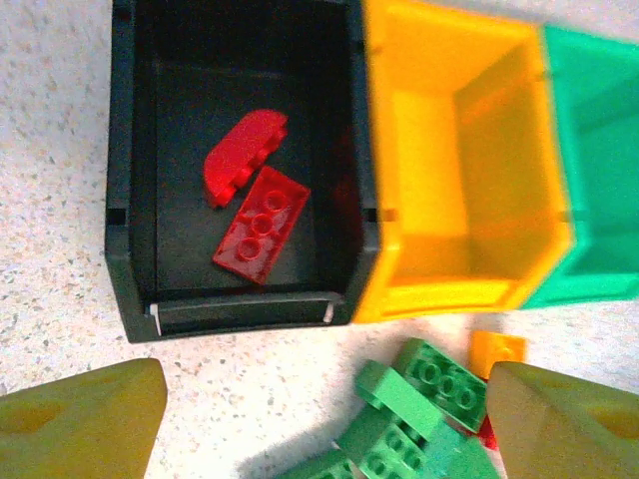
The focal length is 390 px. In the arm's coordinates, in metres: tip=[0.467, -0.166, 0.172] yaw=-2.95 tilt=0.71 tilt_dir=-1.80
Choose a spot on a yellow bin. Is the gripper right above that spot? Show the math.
Yellow bin: pixel (469, 175)
Going straight down, the gripper lands at: (242, 334)
Offset right in the image ≈ 0.163 m
Offset up in the image ≈ 0.114 m
Image right, in the arm's axes = (cos(yaw), sin(yaw)) = (cos(-2.95), sin(-2.95)) = (-0.982, -0.190)
Image up, in the arm's axes = (-sin(yaw), cos(yaw)) = (0.190, -0.982)
Move = offset right · image right + offset up · image up = 0.163 · (-0.982, -0.190) + 0.114 · (0.190, -0.982) = (-0.138, -0.143) m
Goal = tip + move = (0.467, -0.166) + (-0.138, -0.143) = (0.329, -0.309) m
Distance to move = √((-0.138)² + (-0.143)²) = 0.199 m
Lined up (within 0.02 m)? 0.199 ≥ 0.02, so no
